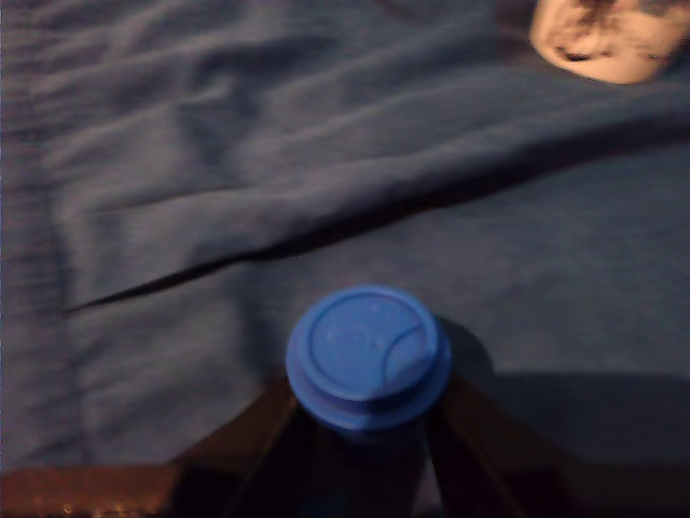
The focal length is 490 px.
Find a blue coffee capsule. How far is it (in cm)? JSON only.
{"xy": [369, 350], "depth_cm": 9.9}
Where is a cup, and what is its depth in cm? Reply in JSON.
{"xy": [604, 41], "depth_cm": 23.4}
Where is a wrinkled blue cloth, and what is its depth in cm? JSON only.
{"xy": [271, 183], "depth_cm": 16.7}
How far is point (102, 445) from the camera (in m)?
0.12
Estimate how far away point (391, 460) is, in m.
0.12
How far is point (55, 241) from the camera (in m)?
0.15
